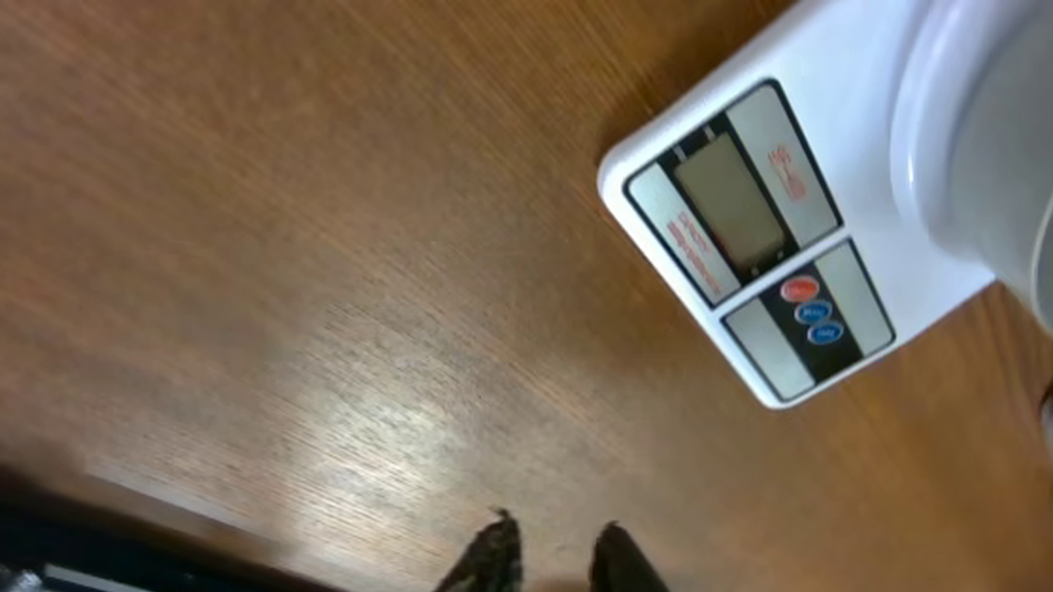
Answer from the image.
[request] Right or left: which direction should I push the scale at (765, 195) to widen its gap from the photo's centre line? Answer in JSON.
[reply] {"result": "right"}
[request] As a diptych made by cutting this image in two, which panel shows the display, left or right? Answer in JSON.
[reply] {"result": "right"}
